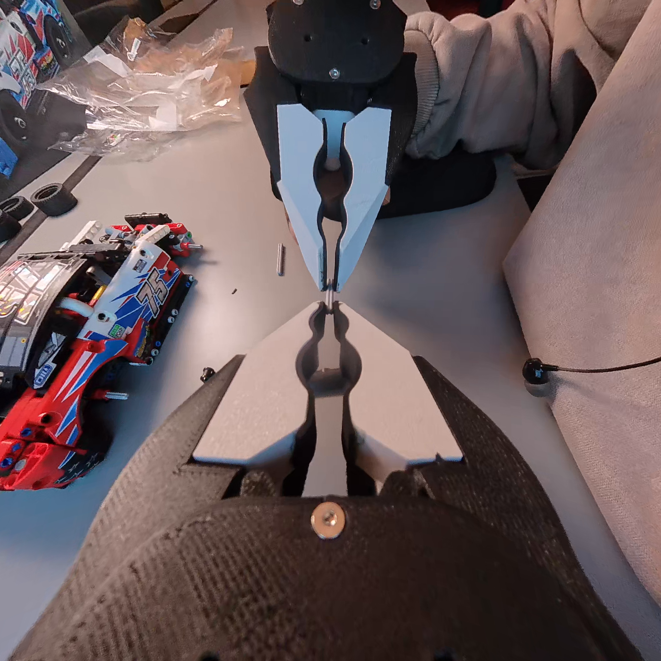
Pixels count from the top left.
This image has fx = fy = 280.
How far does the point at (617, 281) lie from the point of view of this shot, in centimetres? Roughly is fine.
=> 14 centimetres.
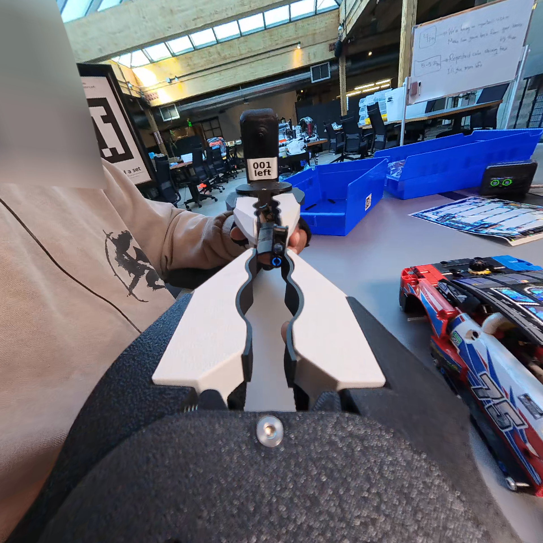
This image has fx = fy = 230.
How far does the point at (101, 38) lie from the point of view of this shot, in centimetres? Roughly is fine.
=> 382 centimetres.
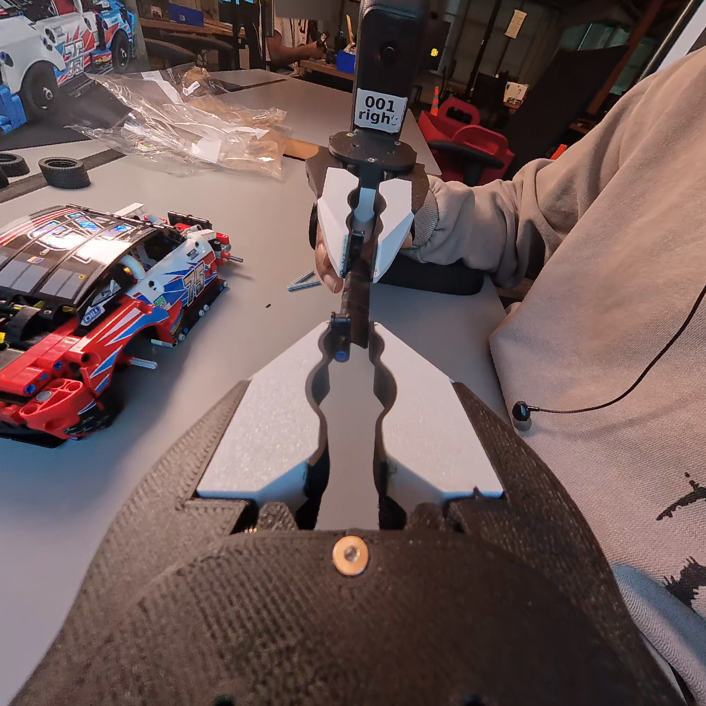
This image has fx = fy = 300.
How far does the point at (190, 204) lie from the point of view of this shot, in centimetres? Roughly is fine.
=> 40 centimetres.
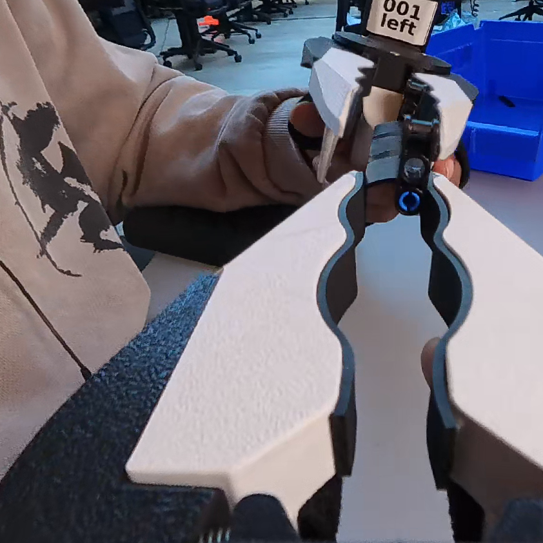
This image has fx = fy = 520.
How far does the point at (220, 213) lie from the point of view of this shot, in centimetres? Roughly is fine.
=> 43 centimetres.
